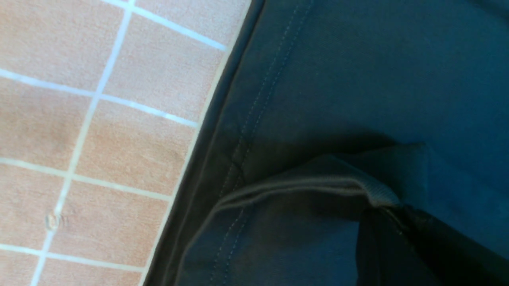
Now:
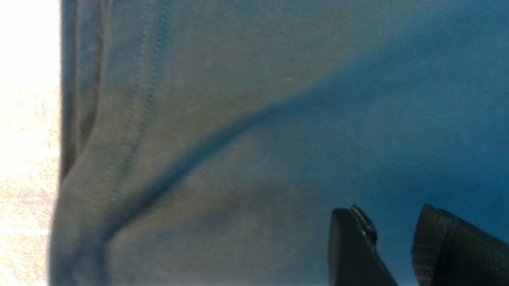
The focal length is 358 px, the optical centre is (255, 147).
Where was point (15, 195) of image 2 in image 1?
out of view
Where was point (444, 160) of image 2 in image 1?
out of view
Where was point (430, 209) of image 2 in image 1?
on the gripper
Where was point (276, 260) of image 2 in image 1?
out of view
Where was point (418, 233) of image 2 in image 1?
on the gripper
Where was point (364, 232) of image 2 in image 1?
on the gripper
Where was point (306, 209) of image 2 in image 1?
out of view
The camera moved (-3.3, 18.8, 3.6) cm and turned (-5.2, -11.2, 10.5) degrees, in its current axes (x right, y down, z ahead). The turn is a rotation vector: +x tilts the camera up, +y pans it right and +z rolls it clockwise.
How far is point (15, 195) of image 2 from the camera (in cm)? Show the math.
In image 1: out of view, so can't triangulate
Estimated depth ≈ 16.9 cm
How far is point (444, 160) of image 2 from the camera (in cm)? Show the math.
In image 1: out of view, so can't triangulate
Estimated depth ≈ 18.9 cm
